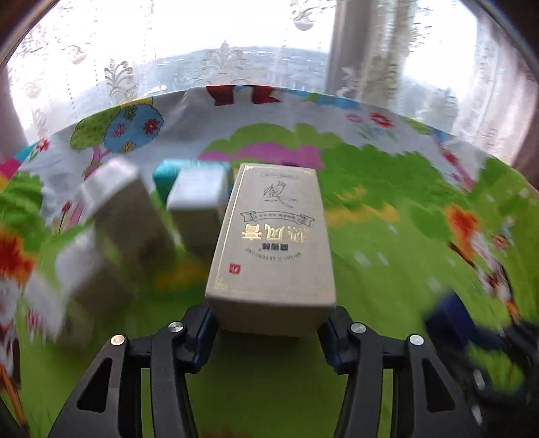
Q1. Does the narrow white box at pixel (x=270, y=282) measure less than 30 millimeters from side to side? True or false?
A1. False

